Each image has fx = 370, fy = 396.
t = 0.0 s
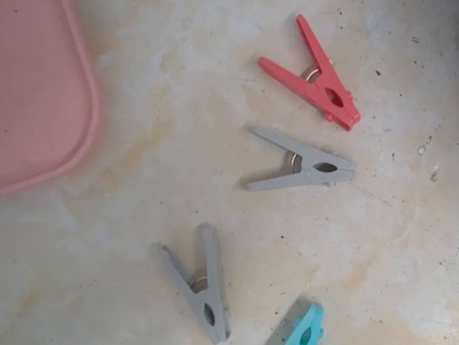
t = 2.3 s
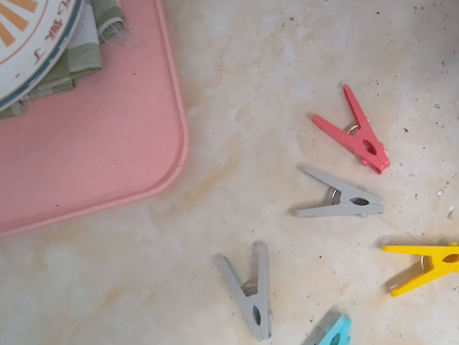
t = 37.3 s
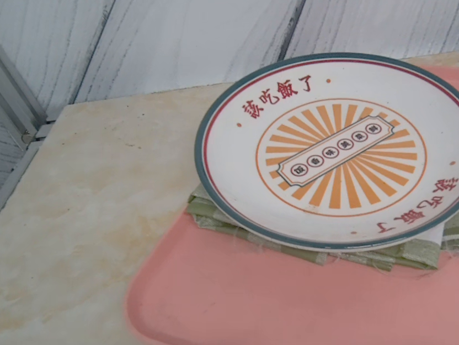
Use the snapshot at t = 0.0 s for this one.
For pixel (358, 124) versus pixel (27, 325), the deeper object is pixel (27, 325).
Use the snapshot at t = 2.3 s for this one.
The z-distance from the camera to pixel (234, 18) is 26.7 cm.
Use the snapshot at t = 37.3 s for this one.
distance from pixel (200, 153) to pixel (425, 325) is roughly 17.2 cm
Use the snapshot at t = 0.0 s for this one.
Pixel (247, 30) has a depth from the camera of 19.9 cm.
